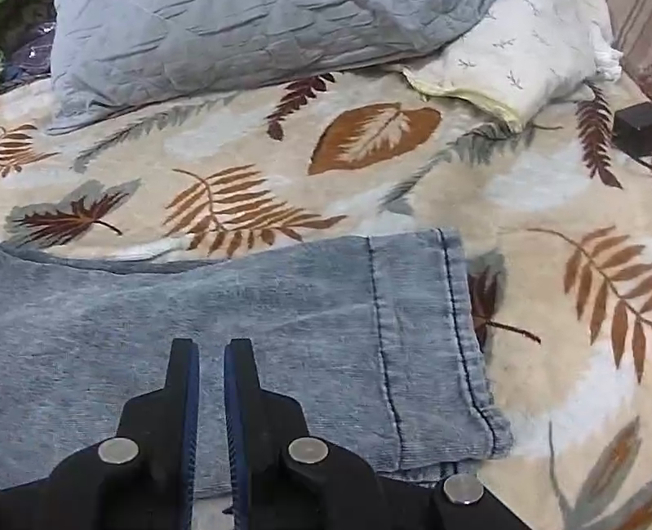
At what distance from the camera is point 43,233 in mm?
445

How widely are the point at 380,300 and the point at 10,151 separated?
557mm

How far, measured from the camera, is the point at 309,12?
55.2 centimetres

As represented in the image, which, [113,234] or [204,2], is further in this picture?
[204,2]

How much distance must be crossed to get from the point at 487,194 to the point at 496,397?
20.4 cm

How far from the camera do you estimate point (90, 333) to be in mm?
321

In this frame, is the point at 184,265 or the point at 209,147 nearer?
the point at 184,265

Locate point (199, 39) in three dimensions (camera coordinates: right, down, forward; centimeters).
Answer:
(-14.8, -27.9, 56.4)

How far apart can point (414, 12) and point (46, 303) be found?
1.656 feet

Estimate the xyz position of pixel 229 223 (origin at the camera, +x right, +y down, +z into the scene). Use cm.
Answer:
(-8.6, -3.7, 44.3)

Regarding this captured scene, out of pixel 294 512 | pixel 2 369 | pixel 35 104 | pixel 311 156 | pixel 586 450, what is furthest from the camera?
pixel 35 104

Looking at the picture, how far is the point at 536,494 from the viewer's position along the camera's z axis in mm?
252

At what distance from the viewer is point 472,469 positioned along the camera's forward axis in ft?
0.86

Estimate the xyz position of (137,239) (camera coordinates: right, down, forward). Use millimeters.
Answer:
(-169, -22, 429)

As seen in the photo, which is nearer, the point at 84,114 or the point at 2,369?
the point at 2,369

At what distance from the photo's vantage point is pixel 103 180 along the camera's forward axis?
0.51 meters

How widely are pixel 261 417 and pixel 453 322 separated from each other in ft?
0.82

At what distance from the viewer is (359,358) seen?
0.29 meters

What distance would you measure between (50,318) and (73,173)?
257 millimetres

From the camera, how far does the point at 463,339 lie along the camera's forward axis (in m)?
0.31

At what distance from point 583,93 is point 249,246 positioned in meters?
0.46

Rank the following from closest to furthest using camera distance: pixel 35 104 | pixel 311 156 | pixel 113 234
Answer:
pixel 113 234
pixel 311 156
pixel 35 104

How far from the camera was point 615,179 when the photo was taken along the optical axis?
430mm
